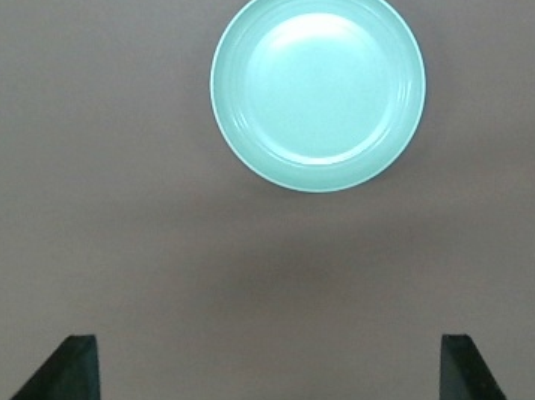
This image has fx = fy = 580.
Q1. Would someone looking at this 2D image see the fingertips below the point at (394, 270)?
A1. yes

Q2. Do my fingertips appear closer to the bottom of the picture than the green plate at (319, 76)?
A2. yes

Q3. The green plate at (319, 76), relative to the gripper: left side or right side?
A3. right

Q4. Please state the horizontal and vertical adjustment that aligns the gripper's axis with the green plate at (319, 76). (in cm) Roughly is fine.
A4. 2 right, then 8 up

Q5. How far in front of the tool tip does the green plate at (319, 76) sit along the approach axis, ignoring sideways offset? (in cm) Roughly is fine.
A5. 40

